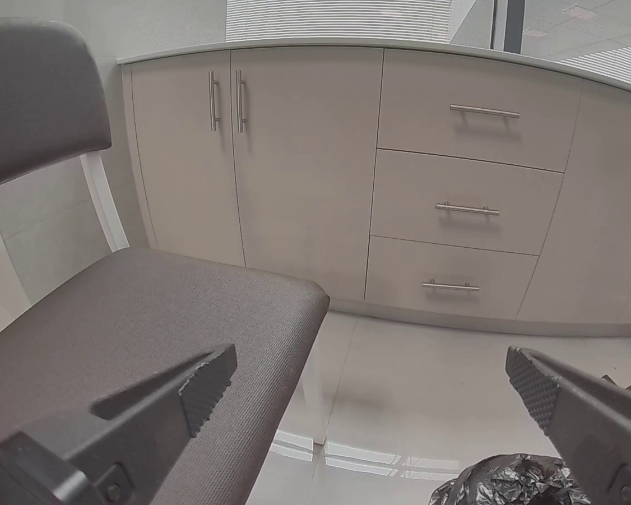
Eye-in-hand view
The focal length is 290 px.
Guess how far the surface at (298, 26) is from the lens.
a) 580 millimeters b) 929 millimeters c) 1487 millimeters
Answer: b
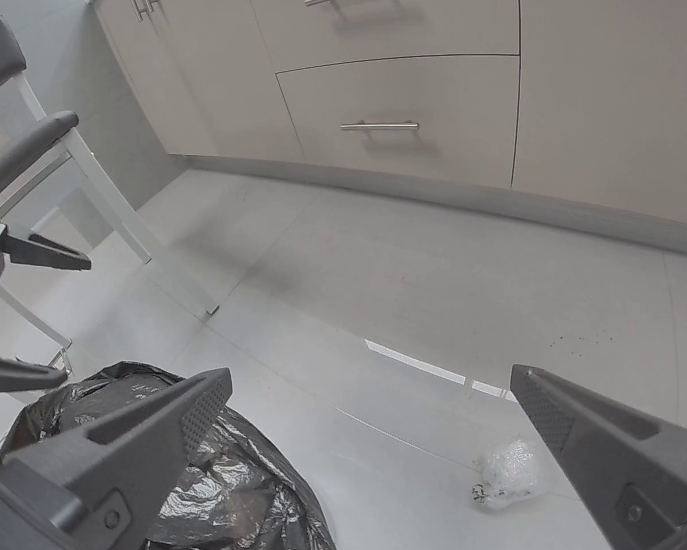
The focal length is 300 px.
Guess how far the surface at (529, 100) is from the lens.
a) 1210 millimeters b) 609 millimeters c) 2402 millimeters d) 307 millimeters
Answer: d
